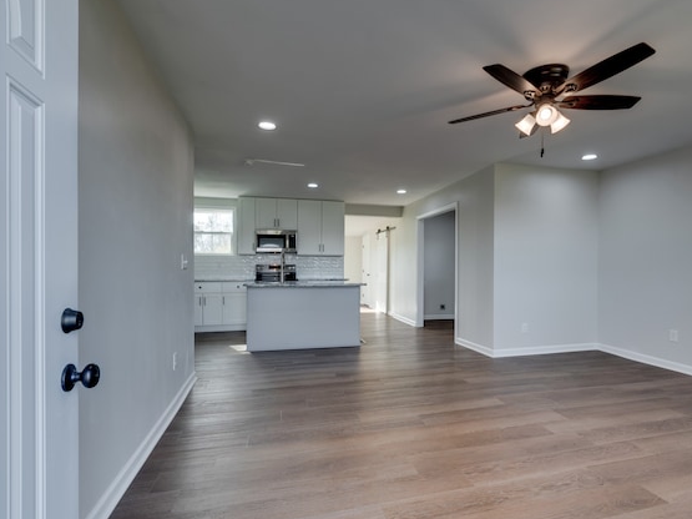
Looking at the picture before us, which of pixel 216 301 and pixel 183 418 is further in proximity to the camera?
pixel 216 301

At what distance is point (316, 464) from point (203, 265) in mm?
5294

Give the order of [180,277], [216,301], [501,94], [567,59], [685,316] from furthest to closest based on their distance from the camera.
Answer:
[216,301], [685,316], [180,277], [501,94], [567,59]

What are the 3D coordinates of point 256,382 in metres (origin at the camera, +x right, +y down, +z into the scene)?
(-0.88, 1.22, 3.60)

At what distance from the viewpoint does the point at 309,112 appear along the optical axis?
3.04 metres

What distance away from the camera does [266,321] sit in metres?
4.93

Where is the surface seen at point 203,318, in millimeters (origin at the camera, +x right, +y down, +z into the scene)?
(-2488, 1042, 6436)

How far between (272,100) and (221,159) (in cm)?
184

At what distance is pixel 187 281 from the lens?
3380 mm

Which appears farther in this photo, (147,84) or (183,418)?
(183,418)

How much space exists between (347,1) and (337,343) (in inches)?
164

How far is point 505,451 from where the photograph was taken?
7.26 feet

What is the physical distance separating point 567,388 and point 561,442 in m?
1.20

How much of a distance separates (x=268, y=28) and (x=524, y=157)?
3.37 meters

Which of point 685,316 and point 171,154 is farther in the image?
point 685,316

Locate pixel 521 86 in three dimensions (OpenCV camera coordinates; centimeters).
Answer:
(107, -105, 211)

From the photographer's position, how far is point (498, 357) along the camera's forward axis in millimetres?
4376

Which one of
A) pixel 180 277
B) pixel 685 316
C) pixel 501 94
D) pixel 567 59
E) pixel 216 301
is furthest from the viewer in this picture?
pixel 216 301

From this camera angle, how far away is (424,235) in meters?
7.79

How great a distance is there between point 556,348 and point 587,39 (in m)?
3.88

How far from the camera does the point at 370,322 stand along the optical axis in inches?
288

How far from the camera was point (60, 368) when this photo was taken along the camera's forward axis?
0.91 m

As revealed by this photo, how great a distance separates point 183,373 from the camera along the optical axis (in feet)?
10.6
